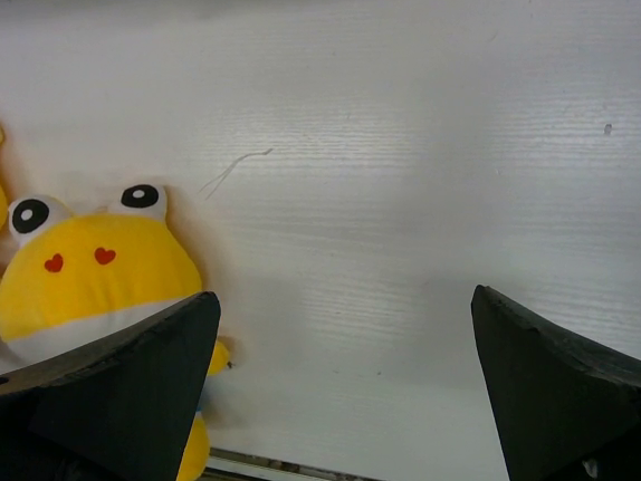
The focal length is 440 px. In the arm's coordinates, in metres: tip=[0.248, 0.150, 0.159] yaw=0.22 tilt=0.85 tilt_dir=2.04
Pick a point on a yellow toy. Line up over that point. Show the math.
Yellow toy: pixel (85, 276)
Spot straight below the gripper: (409, 259)
Gap right in the image ≈ -0.176 m
Gap up in the image ≈ -0.005 m
Image right, in the arm's axes = (cos(yaw), sin(yaw)) = (cos(0.22), sin(0.22)) = (0.976, 0.218)
Image up, in the arm's axes = (-sin(yaw), cos(yaw)) = (-0.218, 0.976)
Move = gap right × image right + gap up × image up = -0.176 × (0.976, 0.218) + (-0.005) × (-0.218, 0.976) = (-0.171, -0.043) m
Goal = tip + move = (0.248, 0.150) + (-0.171, -0.043) = (0.077, 0.107) m
Length of the move = √((-0.171)² + (-0.043)²) = 0.176 m
Lined up to begin with (within 0.02 m)? 0.176 ≥ 0.02, so no
